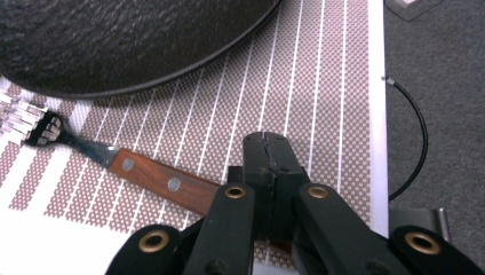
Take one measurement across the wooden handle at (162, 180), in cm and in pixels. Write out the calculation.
Real span ≈ 1.3 cm
Edge pixels: (157, 194), (168, 166)
Span in the image = √((168 - 157)² + (194 - 166)²) = 30 px
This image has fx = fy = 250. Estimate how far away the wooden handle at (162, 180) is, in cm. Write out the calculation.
Distance from the camera = focal length × real span / span in the image = 250 × 1.3 / 30 = 10.8 cm
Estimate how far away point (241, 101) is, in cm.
13.1
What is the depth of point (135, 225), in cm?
11.5
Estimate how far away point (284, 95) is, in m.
0.13
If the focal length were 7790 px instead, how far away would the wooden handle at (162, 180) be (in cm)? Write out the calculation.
Distance from the camera = focal length × real span / span in the image = 7790 × 1.3 / 30 = 337.6 cm
